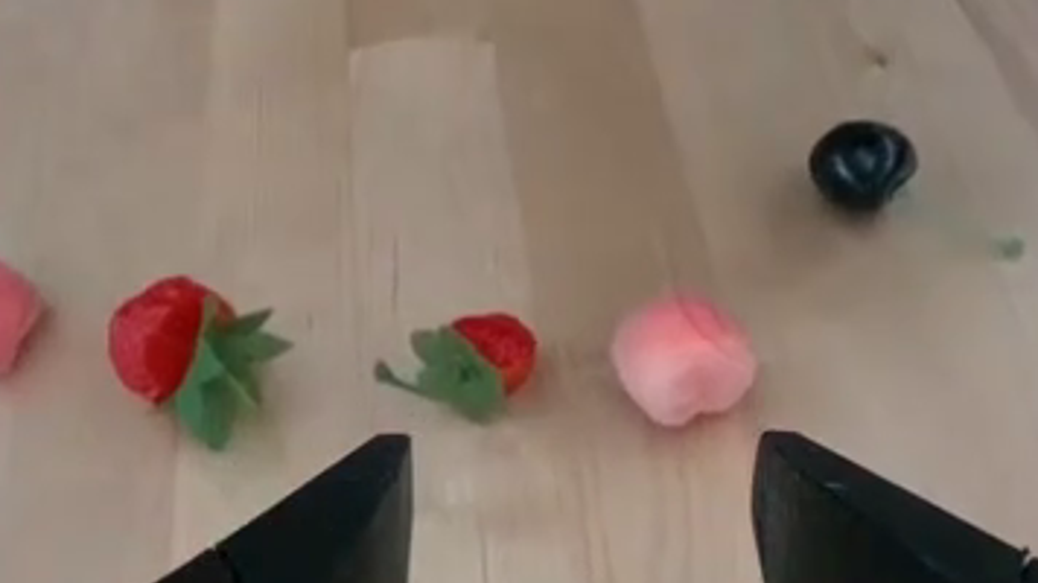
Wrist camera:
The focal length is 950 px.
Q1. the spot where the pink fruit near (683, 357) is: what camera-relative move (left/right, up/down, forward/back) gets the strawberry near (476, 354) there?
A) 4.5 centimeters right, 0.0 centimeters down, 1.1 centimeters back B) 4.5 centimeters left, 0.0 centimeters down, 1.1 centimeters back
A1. A)

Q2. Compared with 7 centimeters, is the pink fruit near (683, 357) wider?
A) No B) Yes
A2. A)

